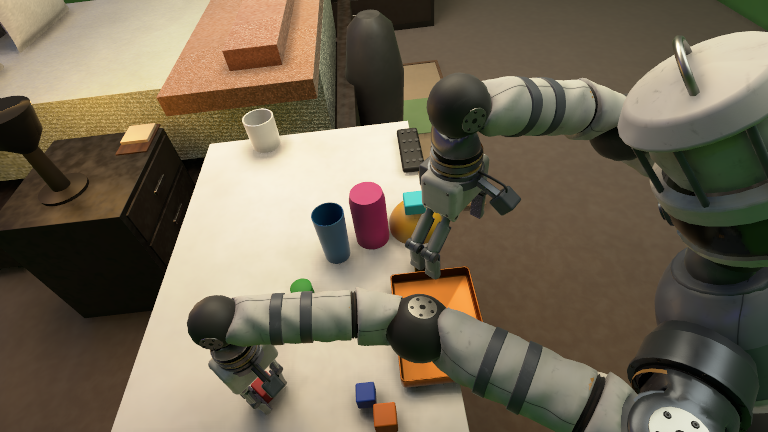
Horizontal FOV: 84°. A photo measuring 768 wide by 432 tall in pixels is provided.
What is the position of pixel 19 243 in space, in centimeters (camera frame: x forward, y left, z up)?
(142.5, 122.5, -9.2)

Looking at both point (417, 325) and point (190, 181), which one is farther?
point (190, 181)

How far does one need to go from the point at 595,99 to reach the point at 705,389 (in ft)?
1.115

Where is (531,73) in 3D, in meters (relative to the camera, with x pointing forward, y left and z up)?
(2.791, -0.970, 0.938)

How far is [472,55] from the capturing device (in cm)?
302.7

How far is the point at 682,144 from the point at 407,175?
30.07 inches

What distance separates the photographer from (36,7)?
7.024 ft

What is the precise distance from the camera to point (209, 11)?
2.028m

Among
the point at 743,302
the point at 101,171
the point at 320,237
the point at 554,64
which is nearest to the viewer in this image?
the point at 743,302

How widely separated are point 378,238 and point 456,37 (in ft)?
9.110

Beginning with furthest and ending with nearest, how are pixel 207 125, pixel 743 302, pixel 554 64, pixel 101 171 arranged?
pixel 554 64 > pixel 207 125 > pixel 101 171 > pixel 743 302

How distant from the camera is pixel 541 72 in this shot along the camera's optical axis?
278.9 cm

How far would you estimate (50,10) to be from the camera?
7.379 ft

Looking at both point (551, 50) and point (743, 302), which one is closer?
point (743, 302)

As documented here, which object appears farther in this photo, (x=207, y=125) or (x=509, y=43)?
(x=509, y=43)

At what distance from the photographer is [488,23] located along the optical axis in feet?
11.023

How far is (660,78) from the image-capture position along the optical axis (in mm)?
403

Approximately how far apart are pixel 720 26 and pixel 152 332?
389.4 centimetres

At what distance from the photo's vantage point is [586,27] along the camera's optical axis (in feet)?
10.389

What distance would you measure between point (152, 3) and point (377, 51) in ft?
4.941

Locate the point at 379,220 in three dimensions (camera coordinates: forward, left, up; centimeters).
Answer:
(88.4, 0.9, -0.9)

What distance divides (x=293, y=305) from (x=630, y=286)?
5.091 feet

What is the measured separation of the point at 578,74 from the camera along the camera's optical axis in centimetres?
273.2
